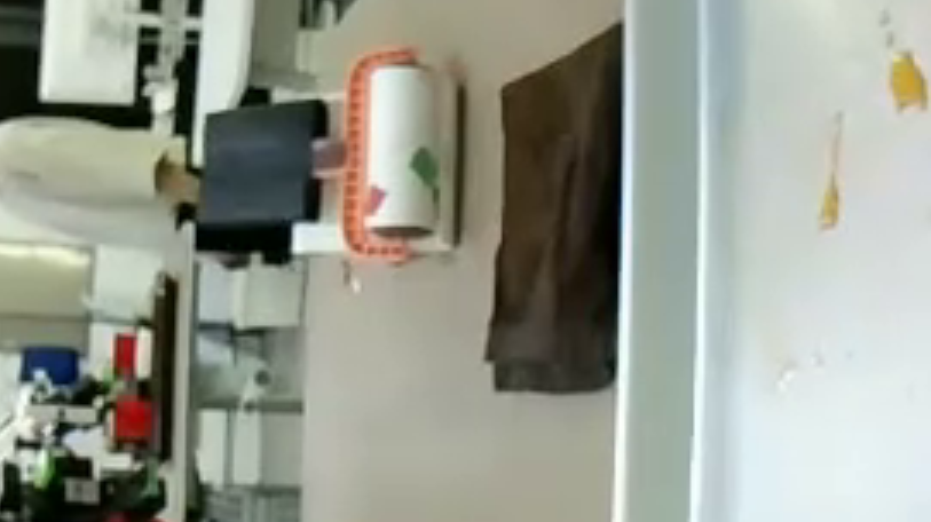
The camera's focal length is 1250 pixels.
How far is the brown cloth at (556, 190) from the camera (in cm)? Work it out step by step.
True span ≈ 16.4 cm
Endpoints: (551, 393), (560, 60)
Span in pixels = √((560 - 551)² + (393 - 60)²) = 333 px
Depth = focal length × true span / span in pixels = 1250 × 16.4 / 333 = 61.6 cm
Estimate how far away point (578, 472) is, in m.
0.583
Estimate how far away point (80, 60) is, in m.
5.344
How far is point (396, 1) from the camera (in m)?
0.967
